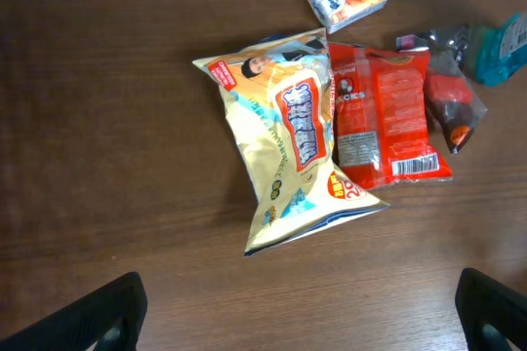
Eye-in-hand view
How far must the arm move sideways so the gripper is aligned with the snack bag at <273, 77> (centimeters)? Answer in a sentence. The lateral offset of the snack bag at <273, 77> from the gripper fingertips is 2.6 cm to the left.
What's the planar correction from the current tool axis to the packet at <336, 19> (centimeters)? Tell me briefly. It's 3.4 cm to the right and 7.5 cm up.
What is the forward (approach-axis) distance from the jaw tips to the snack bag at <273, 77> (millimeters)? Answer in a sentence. The approach-axis offset between the TCP and the snack bag at <273, 77> is 225 mm.
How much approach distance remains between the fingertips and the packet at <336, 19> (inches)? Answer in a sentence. For the fingertips to be even with the packet at <336, 19>, the arm must advance 11.7 in.
